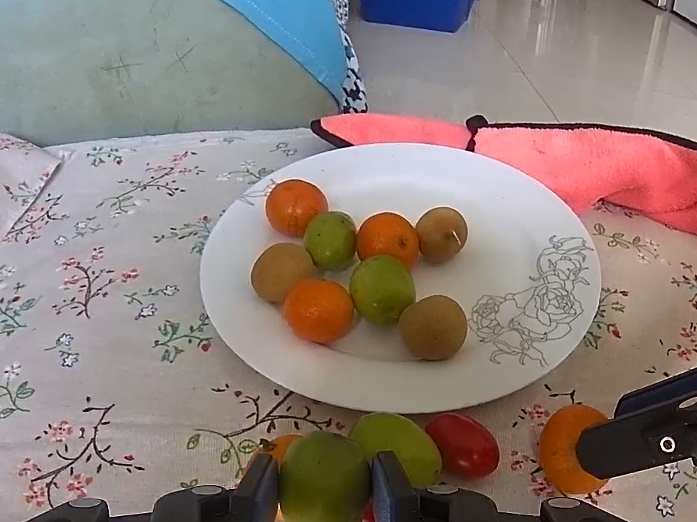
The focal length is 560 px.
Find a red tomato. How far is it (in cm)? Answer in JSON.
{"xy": [464, 445], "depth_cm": 20.0}
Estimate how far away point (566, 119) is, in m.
1.169
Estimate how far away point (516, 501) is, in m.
0.200
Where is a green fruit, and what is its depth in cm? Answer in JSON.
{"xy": [324, 489], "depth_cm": 13.9}
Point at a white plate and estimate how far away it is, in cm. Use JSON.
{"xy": [523, 293], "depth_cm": 26.8}
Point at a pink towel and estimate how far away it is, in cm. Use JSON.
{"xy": [666, 181], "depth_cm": 31.4}
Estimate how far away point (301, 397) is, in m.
0.238
